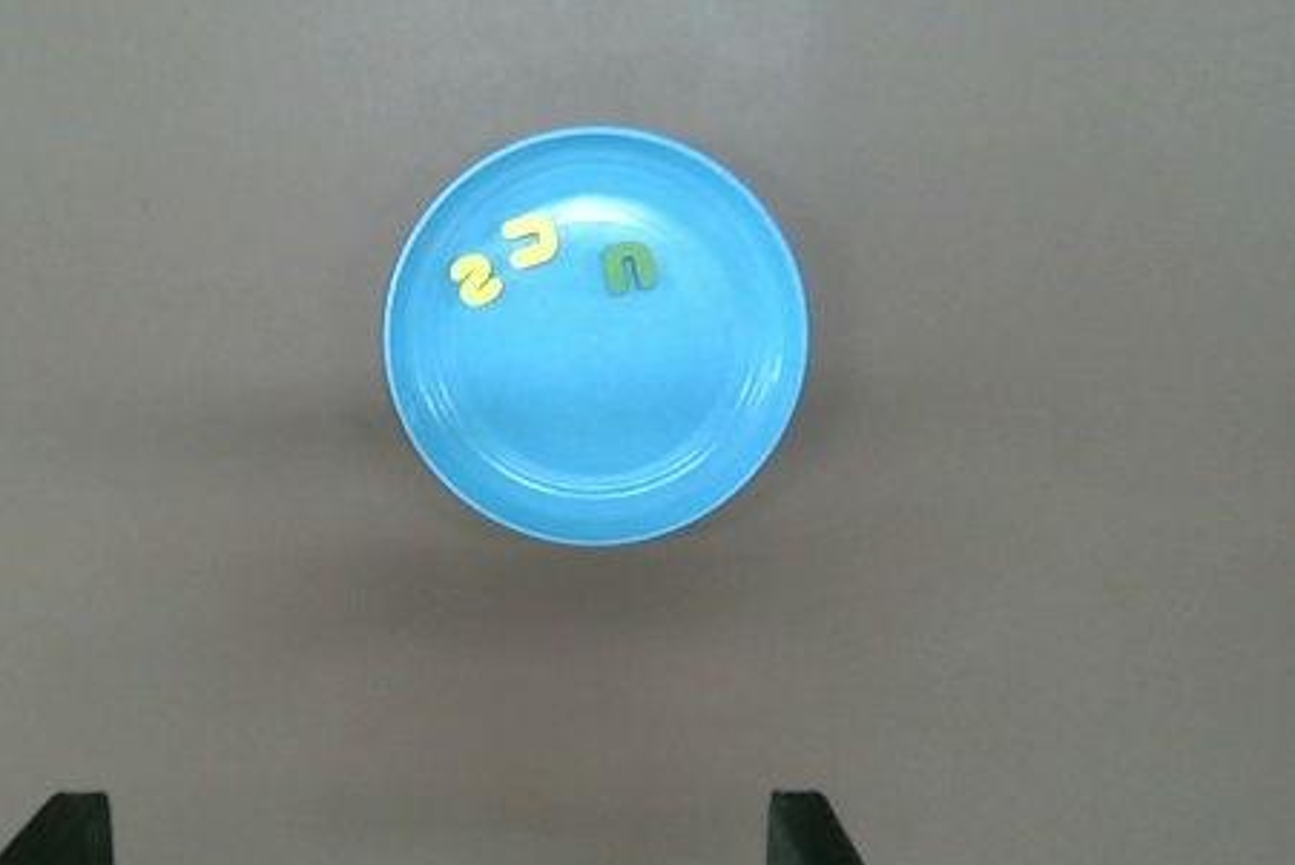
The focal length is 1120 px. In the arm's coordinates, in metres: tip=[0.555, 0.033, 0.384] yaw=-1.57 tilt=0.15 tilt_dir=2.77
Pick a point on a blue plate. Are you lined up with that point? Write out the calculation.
Blue plate: pixel (693, 438)
Where the gripper would land: (534, 345)
Offset right in the image ≈ 0.076 m
Offset up in the image ≈ -0.046 m
Image right, in the arm's axes = (cos(yaw), sin(yaw)) = (cos(-1.57), sin(-1.57)) = (0.001, -1.000)
Image up, in the arm's axes = (-sin(yaw), cos(yaw)) = (1.000, 0.001)
Move = offset right * image right + offset up * image up = 0.076 * (0.001, -1.000) + (-0.046) * (1.000, 0.001) = (-0.046, -0.076) m
Goal = tip + move = (0.555, 0.033) + (-0.046, -0.076) = (0.509, -0.043) m
Distance to move = sqrt((-0.046)^2 + (-0.076)^2) = 0.089 m
Lined up (within 0.02 m)? 0.089 >= 0.02, so no
